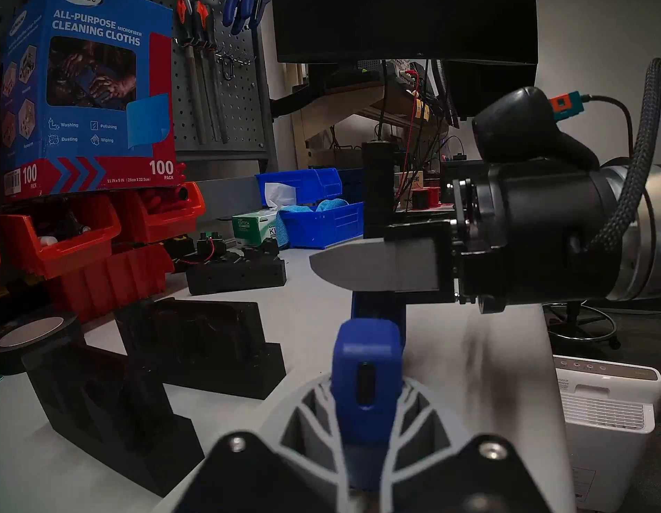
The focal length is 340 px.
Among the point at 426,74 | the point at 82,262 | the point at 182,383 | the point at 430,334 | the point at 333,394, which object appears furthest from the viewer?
the point at 426,74

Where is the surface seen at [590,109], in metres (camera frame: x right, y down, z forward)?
(1.597, -0.951, 1.831)

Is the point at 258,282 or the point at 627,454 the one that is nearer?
the point at 258,282

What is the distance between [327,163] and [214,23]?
678 mm

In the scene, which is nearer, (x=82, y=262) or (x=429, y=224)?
(x=429, y=224)

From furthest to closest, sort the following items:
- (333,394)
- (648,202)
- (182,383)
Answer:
(182,383) → (648,202) → (333,394)

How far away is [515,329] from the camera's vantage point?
0.27m

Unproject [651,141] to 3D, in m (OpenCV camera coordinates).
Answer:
(0.130, -0.050, 0.112)

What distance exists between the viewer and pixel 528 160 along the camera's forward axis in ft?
0.55

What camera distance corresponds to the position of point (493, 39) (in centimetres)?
70.3

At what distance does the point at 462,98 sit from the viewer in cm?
204.4

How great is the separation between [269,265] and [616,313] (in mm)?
2396

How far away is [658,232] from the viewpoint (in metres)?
0.12

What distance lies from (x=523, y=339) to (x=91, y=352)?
303mm

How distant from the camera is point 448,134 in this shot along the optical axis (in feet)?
6.92

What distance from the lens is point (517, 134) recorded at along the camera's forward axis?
15.8 cm

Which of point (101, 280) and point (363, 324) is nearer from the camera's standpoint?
point (363, 324)

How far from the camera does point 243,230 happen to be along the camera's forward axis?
75.3 centimetres

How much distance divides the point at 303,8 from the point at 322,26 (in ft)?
0.17

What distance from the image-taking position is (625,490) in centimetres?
65.9

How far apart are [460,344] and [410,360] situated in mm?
47

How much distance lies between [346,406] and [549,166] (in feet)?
0.51

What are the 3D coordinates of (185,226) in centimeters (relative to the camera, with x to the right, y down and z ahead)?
(-21.1, -4.5, 49.7)
